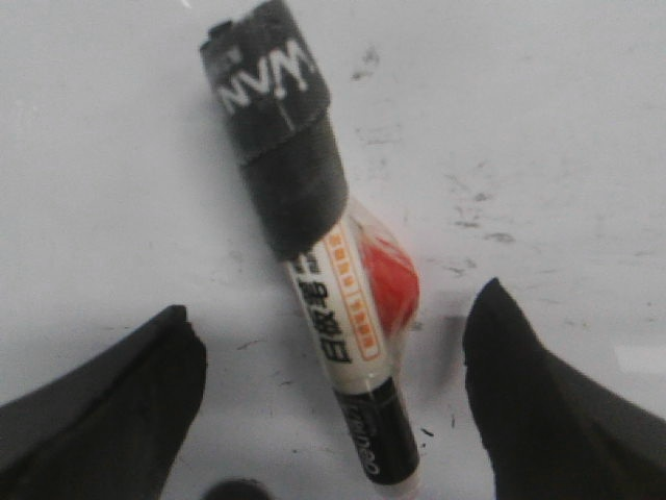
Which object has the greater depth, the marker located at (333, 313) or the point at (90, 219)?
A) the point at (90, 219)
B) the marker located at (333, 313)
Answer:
A) the point at (90, 219)
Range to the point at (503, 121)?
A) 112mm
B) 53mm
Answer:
A) 112mm
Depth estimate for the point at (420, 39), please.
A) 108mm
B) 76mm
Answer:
A) 108mm
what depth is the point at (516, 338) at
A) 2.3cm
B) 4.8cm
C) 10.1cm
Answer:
C) 10.1cm
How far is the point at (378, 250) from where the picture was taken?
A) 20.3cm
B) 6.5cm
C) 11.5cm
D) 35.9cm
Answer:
C) 11.5cm
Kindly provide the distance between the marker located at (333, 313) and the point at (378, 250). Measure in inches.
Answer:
0.7in
